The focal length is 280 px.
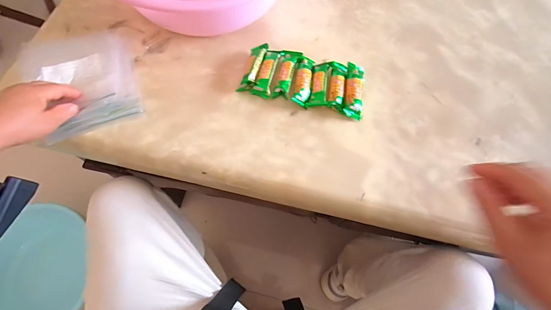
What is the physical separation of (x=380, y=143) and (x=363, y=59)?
15.4cm

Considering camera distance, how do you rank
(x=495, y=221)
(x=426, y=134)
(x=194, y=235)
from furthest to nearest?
1. (x=194, y=235)
2. (x=426, y=134)
3. (x=495, y=221)

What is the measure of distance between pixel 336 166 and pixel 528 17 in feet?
1.628

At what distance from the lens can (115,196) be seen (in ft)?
1.321

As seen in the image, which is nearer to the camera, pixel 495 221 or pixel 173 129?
pixel 495 221

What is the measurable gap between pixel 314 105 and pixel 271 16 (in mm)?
193

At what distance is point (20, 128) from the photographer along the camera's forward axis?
313 mm

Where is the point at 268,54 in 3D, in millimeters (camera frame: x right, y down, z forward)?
(-11, -162, 446)

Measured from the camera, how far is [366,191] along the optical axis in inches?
14.86

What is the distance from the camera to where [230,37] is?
46.8 cm

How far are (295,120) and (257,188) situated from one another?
0.118m

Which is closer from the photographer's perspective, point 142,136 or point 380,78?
point 142,136

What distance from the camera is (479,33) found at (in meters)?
0.506

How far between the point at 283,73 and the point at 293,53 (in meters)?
0.048

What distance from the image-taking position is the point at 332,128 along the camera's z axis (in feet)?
1.358

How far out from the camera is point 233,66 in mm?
449

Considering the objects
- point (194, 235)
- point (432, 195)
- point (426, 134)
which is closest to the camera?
point (432, 195)

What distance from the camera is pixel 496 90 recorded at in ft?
1.501

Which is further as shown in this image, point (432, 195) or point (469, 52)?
point (469, 52)

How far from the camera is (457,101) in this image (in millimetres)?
444

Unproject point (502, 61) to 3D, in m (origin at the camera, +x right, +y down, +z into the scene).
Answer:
(0.396, -0.164, 0.483)

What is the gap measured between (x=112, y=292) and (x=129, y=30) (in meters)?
0.418

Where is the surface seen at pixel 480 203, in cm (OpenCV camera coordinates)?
(17.6, 4.2, 23.8)
